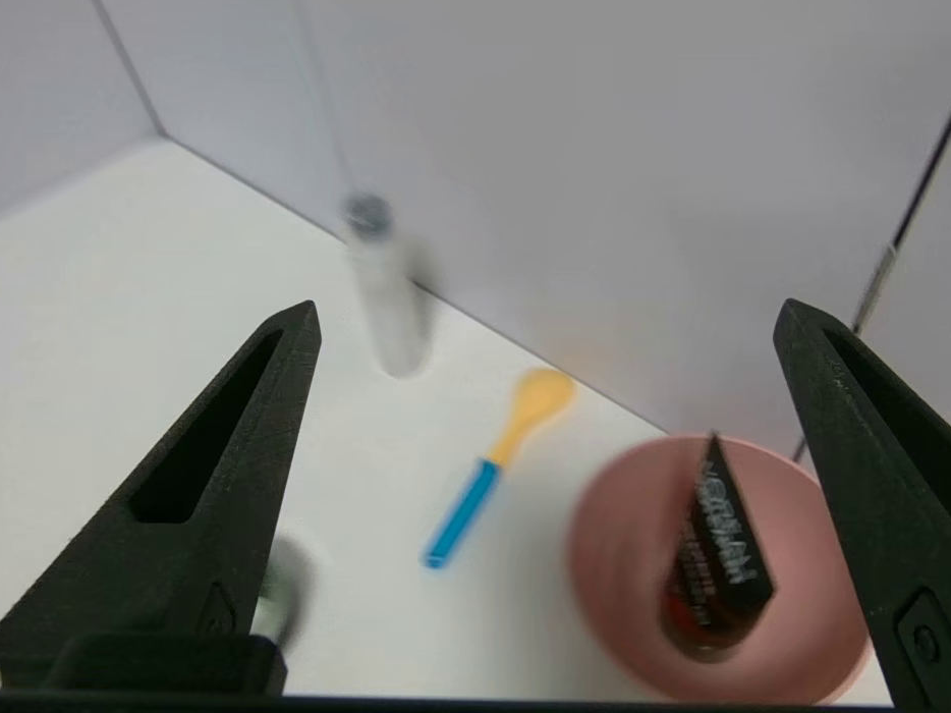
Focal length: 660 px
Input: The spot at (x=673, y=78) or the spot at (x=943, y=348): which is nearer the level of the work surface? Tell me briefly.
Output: It's the spot at (x=943, y=348).
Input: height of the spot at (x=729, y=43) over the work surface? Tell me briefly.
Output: It's 27.9 cm up.
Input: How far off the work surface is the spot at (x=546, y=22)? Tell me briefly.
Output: It's 26.8 cm up.
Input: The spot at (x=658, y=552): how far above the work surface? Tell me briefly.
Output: It's 1.8 cm up.
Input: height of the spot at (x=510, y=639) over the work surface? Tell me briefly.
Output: It's 0.0 cm up.
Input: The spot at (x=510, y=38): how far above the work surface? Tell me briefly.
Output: It's 25.5 cm up.
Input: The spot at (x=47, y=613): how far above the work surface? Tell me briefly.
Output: It's 34.1 cm up.
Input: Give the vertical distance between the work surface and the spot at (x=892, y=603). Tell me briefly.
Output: Its height is 31.7 cm.
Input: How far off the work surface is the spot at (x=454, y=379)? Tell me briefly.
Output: Its height is 0.0 cm.
